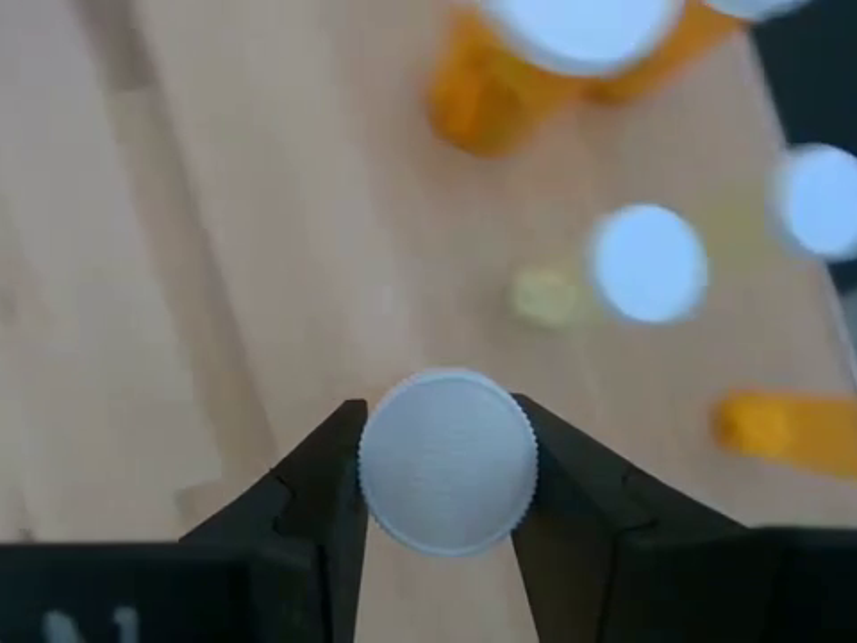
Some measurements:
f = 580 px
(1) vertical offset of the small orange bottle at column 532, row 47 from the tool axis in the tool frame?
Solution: up 0.067 meters
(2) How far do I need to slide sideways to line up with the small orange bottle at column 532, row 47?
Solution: right 0.023 meters
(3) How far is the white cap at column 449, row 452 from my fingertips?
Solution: around 0.023 meters
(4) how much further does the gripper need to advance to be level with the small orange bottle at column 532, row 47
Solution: around 0.036 meters
